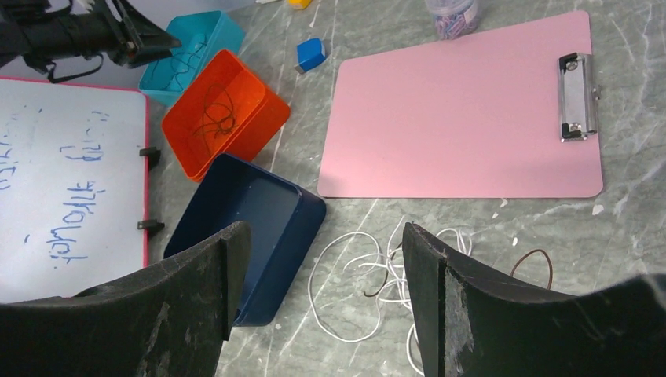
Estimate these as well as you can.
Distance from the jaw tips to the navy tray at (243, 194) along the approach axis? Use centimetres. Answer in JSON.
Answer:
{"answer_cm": 25.0}
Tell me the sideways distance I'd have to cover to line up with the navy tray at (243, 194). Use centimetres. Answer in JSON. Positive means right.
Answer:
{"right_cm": -14.3}
